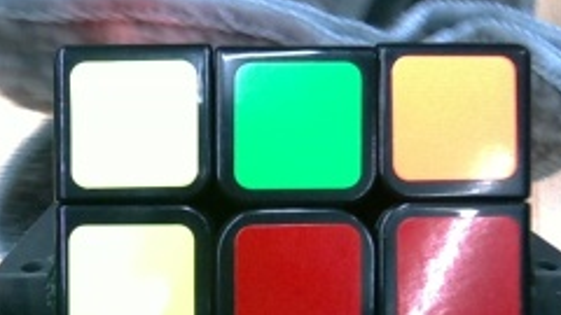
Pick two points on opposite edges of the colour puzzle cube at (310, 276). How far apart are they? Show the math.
Actual span ~ 6.9 cm
Endpoints: (57, 276), (529, 276)
Span in pixels = 529 - 57 = 472 px
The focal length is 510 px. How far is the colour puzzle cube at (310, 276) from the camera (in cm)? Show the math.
Distance from the camera = focal length * actual span / span in pixels = 510 * 6.9 / 472 = 7.5 cm
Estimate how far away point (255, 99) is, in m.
0.073
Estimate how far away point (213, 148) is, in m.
0.074
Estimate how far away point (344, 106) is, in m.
0.072
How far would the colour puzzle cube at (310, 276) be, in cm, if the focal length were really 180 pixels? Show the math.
Distance from the camera = focal length * actual span / span in pixels = 180 * 6.9 / 472 = 2.6 cm
